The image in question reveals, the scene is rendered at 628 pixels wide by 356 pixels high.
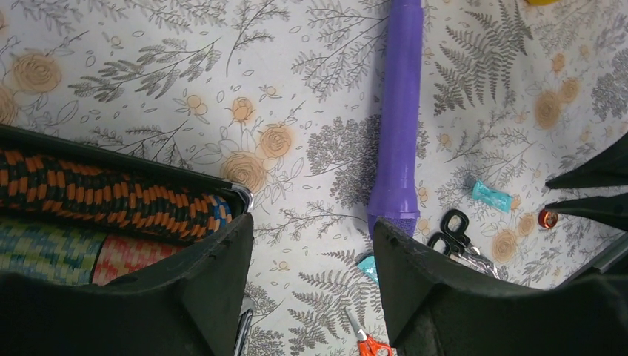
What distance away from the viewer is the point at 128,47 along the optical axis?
0.237 meters

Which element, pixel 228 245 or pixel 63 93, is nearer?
pixel 228 245

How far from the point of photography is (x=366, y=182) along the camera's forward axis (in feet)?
1.037

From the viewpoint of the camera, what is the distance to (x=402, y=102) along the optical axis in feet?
0.922

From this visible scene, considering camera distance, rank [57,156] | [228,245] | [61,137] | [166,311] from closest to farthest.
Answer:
[166,311] → [228,245] → [57,156] → [61,137]

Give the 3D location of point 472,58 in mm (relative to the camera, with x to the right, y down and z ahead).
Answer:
(167, -130, 336)

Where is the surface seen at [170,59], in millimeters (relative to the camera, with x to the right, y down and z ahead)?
(-113, -95, 247)

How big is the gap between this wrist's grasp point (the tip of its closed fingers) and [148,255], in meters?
0.141

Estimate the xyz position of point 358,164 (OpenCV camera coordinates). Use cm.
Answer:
(4.2, -1.7, 31.0)

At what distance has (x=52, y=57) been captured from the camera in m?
0.223

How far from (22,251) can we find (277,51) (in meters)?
0.228

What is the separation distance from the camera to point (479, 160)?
358 millimetres

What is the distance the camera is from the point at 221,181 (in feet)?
0.781

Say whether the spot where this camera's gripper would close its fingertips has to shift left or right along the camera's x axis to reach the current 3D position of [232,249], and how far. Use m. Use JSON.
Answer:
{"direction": "left", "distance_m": 0.027}

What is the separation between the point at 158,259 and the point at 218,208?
0.054 m

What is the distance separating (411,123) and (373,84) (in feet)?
0.178

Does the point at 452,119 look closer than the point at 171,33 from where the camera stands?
No

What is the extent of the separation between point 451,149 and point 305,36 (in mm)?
192

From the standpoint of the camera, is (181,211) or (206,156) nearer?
(181,211)

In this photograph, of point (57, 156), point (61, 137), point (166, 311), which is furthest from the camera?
point (61, 137)

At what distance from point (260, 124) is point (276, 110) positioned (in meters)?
0.019

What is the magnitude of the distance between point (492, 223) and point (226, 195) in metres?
0.312

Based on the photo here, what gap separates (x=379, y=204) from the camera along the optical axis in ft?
0.937

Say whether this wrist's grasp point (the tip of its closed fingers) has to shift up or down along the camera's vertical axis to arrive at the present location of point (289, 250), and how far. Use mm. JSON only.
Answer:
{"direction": "down", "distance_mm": 46}

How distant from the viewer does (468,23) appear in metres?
0.328

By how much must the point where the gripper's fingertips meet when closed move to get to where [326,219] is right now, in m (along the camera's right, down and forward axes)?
(0.012, 0.018, 0.159)

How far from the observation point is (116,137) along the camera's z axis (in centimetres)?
24.3
